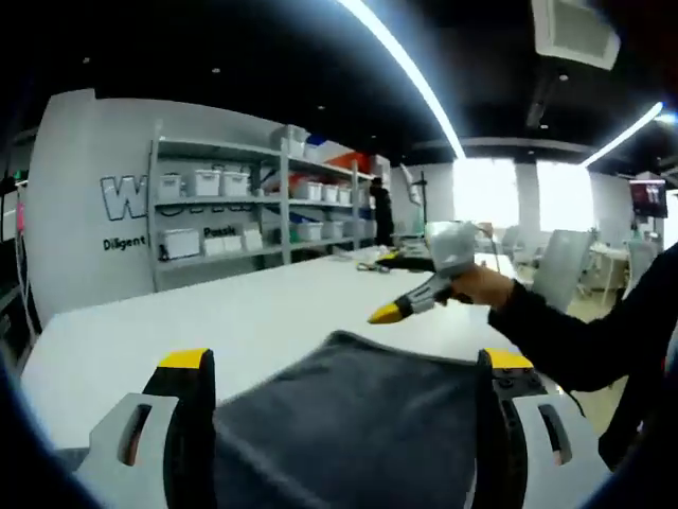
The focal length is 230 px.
Question: If you measured straight from the surface at 191,213 to the surface at 267,206 with a ruler, what would you get?
(A) 0.47 metres
(B) 0.73 metres
(C) 1.13 metres
(D) 0.30 metres
Answer: C

Question: Which is the closer of the two, the surface at 191,213 or the surface at 267,206?
(A) the surface at 267,206
(B) the surface at 191,213
Answer: B

Question: What's the camera's distance to the surface at 358,361?
(A) 0.73 metres
(B) 1.43 metres
(C) 0.37 metres
Answer: C

Question: What depth does the camera see the surface at 305,338 at?
(A) 0.06 metres
(B) 0.23 metres
(C) 0.12 metres
(D) 0.46 metres
Answer: D

Question: How far off is the surface at 207,283 from whoever took this picture?
(A) 0.86 metres
(B) 1.33 metres
(C) 0.55 metres
(D) 0.36 metres
Answer: A

Question: How far off is the surface at 207,283 from the surface at 507,133?
(A) 10.07 metres
(B) 5.41 metres
(C) 1.56 metres
(D) 2.91 metres
Answer: B

Question: The surface at 507,133 nearer to the lens than the surface at 436,79?
(A) Yes
(B) No
Answer: B

